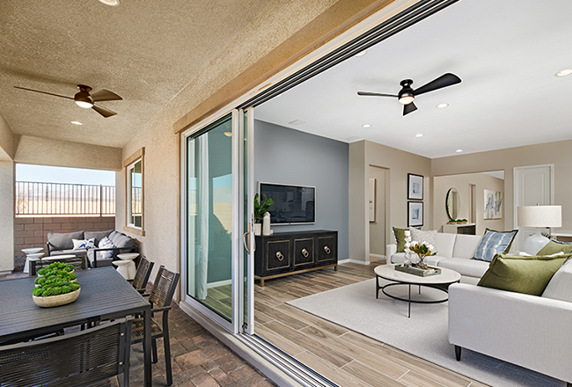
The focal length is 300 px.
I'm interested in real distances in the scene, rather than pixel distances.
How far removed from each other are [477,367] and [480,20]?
2.63 metres

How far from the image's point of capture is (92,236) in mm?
6402

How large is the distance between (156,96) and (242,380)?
336 cm

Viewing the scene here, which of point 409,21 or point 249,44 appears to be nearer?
point 409,21

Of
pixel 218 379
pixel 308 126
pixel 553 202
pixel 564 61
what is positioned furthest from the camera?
pixel 553 202

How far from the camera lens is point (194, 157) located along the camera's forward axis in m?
3.39

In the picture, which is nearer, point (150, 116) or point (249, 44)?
point (249, 44)

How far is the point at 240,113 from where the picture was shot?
8.59 feet

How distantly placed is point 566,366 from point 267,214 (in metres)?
3.58

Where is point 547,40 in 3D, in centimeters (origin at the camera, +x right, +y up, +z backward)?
(228, 133, -260)

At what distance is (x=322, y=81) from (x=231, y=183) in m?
1.70

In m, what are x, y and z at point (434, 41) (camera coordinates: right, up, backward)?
(1.30, 1.34, -2.62)

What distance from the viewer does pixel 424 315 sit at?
128 inches

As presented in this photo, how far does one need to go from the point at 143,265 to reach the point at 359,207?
15.0ft

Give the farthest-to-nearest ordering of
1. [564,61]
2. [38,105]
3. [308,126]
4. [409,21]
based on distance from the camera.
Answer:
[308,126] > [38,105] > [564,61] > [409,21]

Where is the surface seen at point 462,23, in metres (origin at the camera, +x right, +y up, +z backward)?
(1.39, 1.34, -2.36)

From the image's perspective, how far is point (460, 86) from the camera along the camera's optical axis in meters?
3.56

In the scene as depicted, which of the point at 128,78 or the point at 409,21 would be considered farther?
the point at 128,78

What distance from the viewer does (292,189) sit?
5.31 m

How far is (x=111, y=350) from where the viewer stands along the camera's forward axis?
4.13ft

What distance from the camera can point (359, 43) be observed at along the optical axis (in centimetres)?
158

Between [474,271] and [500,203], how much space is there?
30.9ft

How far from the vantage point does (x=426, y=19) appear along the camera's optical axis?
2332 millimetres
